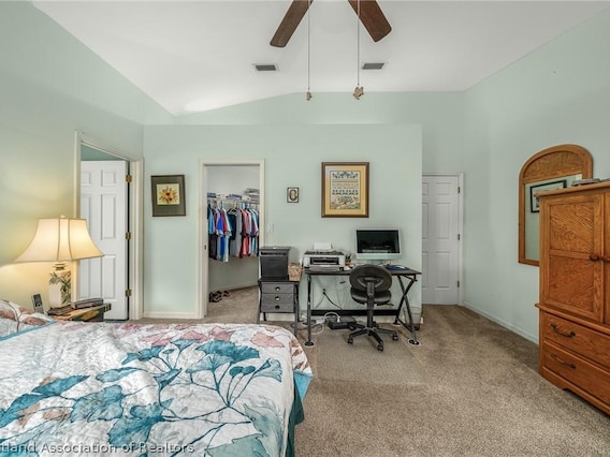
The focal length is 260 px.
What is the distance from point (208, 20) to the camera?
7.87 feet

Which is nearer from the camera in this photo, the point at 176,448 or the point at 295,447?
the point at 176,448

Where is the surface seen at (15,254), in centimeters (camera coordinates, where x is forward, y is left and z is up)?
(197, 212, -19)

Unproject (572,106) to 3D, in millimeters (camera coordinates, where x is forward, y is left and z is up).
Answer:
(2386, -2469, 1124)

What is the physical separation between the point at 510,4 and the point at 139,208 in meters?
4.35

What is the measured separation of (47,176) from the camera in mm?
2201

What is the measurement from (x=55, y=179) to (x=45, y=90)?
706 mm

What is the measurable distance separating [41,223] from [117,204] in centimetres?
137

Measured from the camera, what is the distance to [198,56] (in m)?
2.87

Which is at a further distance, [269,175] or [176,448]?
[269,175]

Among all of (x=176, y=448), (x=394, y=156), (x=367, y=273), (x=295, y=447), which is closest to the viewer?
(x=176, y=448)

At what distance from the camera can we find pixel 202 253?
3430mm

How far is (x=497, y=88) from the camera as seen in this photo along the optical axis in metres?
3.25

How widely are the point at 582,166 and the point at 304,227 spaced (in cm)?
276

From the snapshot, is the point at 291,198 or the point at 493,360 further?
the point at 291,198

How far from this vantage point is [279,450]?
28.0 inches

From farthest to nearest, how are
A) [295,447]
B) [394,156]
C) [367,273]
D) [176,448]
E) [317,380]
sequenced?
[394,156]
[367,273]
[317,380]
[295,447]
[176,448]

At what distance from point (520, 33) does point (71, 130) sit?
4.36 metres

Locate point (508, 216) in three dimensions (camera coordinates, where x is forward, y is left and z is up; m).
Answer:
(3.12, -2.44, 0.15)

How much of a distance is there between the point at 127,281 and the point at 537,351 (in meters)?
4.52

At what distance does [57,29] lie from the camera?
2270 mm

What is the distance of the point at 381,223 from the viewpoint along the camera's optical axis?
335 cm

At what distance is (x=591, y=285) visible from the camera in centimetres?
171
